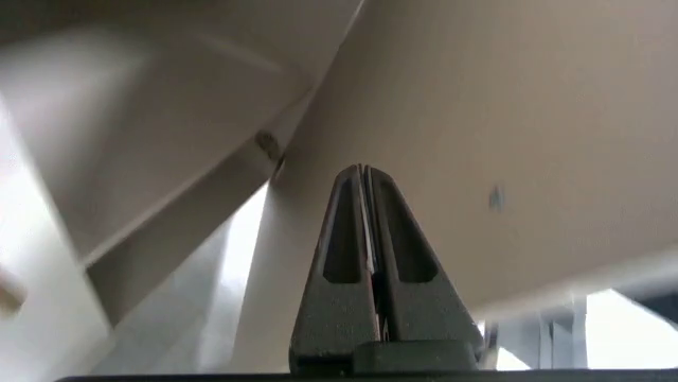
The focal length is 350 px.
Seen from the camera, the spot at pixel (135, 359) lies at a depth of 571 mm.
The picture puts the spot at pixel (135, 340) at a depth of 578 mm.
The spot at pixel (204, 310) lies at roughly 650 mm from the camera.
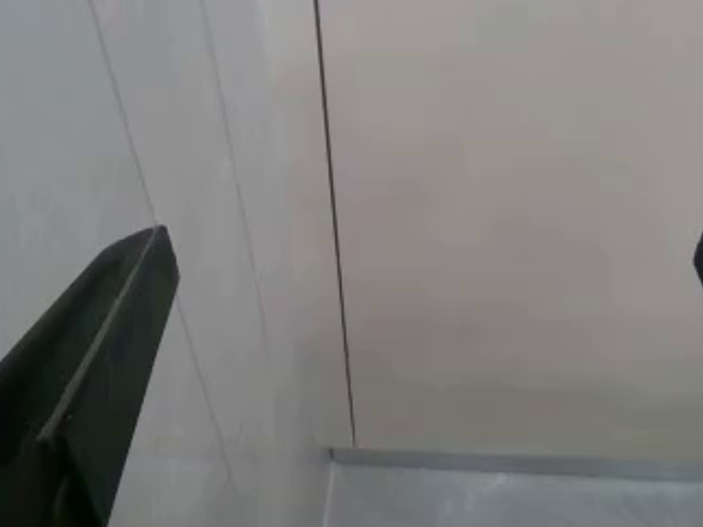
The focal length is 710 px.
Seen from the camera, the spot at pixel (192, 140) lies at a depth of 394 mm.
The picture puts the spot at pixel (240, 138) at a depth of 473 mm.
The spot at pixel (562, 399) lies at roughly 748 mm from the camera.
